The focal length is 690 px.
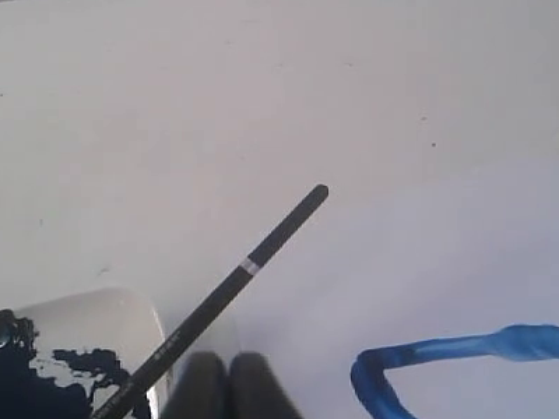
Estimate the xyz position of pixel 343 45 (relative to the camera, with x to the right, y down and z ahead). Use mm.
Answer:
(45, -118, 507)

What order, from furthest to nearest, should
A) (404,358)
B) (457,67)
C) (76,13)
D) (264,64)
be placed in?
(76,13)
(264,64)
(457,67)
(404,358)

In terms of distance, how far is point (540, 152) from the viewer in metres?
0.404

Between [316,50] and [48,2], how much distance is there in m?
0.301

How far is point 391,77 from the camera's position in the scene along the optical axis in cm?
47.2

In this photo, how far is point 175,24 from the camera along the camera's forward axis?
1.899 feet

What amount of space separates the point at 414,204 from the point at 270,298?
0.098m

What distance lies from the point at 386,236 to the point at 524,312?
0.082 meters

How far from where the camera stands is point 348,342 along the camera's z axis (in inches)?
13.96

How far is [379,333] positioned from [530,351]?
69 mm

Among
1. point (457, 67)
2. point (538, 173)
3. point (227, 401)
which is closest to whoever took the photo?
point (227, 401)

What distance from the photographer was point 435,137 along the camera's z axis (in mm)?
429

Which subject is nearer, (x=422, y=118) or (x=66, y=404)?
(x=66, y=404)

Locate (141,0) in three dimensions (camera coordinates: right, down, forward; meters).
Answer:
(-0.124, -0.188, 0.616)

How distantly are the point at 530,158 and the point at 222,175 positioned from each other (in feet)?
0.600

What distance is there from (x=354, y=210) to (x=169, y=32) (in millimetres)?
260

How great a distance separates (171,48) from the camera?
0.558 m

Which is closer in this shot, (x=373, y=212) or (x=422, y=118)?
(x=373, y=212)

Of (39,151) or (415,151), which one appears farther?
(39,151)

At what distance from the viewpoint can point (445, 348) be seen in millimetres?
341

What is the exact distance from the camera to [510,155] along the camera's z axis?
0.407 meters

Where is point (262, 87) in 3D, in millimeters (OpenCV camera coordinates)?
(-13, -88, 499)

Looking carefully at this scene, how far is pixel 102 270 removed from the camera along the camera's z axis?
1.393ft
